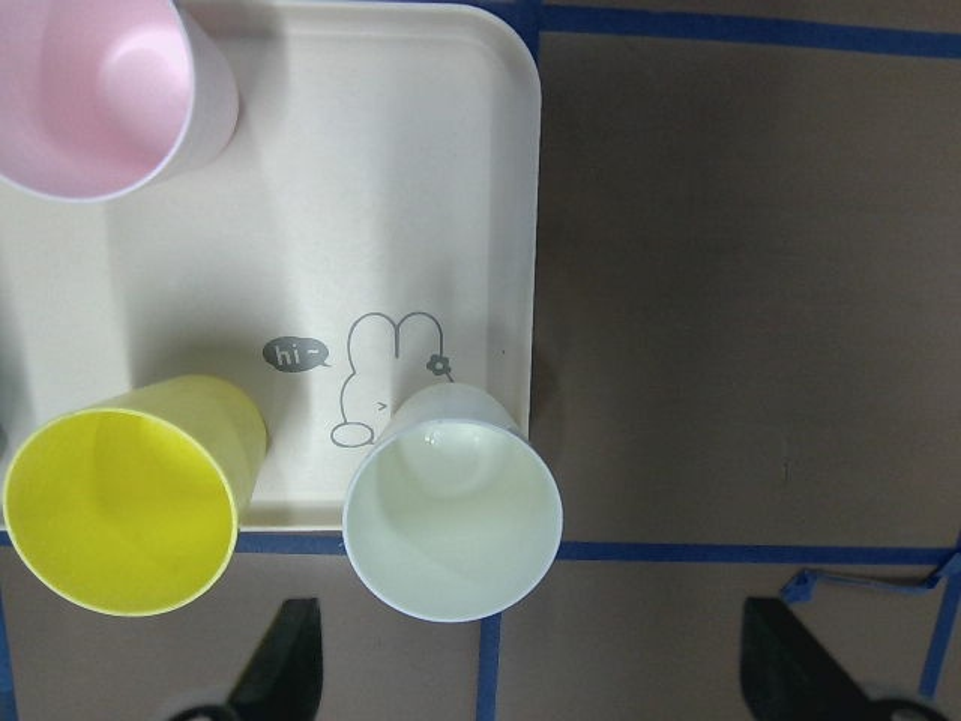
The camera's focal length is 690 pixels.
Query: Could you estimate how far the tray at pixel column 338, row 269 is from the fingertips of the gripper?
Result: 18.1 centimetres.
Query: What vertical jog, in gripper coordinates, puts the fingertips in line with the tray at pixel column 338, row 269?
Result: Up 8.3 centimetres.
